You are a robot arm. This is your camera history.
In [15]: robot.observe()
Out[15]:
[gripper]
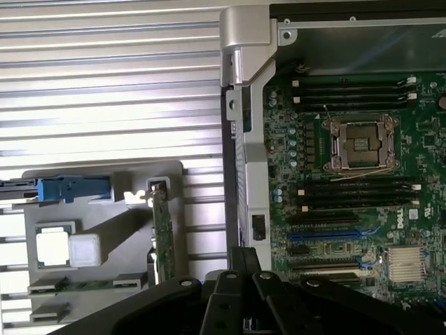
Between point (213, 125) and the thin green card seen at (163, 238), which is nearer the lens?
the thin green card seen at (163, 238)
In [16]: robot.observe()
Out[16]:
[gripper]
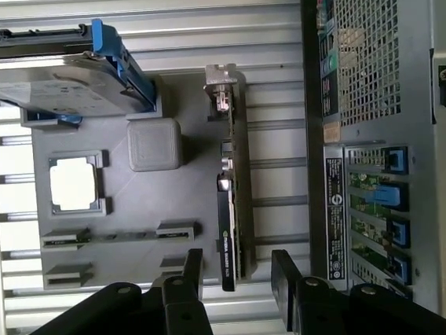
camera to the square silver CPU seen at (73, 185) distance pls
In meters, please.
0.293 meters
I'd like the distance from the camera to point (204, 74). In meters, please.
0.309 meters
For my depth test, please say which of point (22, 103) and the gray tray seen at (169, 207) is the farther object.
the gray tray seen at (169, 207)
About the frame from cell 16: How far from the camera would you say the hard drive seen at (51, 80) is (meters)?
0.185 meters
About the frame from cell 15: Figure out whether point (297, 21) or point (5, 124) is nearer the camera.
point (297, 21)
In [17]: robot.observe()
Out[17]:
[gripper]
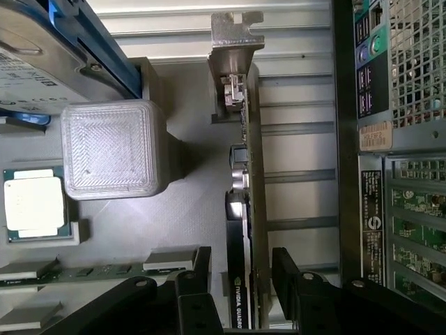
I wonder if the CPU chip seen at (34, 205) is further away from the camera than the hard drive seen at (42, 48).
yes
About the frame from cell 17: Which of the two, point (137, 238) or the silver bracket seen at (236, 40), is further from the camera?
point (137, 238)
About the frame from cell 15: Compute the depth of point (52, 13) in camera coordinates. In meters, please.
0.376 meters
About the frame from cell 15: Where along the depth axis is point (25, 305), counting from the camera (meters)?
0.379 meters
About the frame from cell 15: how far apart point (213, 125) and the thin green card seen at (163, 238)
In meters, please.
0.161 meters
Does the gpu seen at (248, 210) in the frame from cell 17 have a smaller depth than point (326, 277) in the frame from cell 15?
yes
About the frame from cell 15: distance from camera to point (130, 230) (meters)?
0.342 meters
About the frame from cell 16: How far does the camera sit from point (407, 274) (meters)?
0.173 meters
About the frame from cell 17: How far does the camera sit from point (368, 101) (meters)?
0.190 meters
